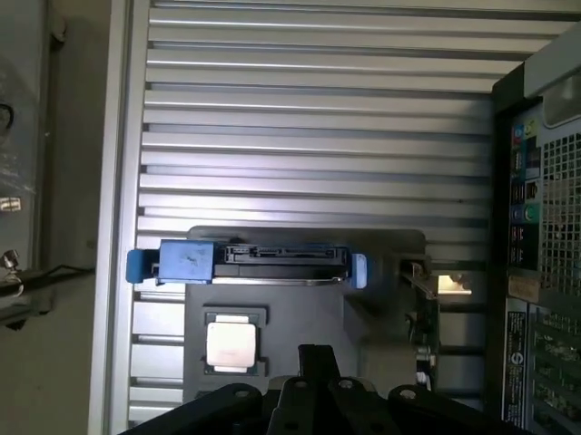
### Estimate the distance from the camera to pixel column 70, row 169. Round it.
47 inches

### Distance from camera to pixel column 35, row 69: does it exceed 80 inches? (yes/no)
no

### need distance pixel column 35, row 69 to pixel column 544, row 416
Round it.
56 inches

### Can you tell me which is farther away, pixel column 41, row 413 or pixel column 531, row 188?
pixel column 41, row 413

### Range to pixel column 472, row 382? Round it.
13 inches

### Pixel column 87, row 35 or pixel column 544, row 416, which one's closer?
pixel column 544, row 416

### Estimate the distance that separates pixel column 531, row 188 and pixel column 87, row 35. Round it.
56 inches

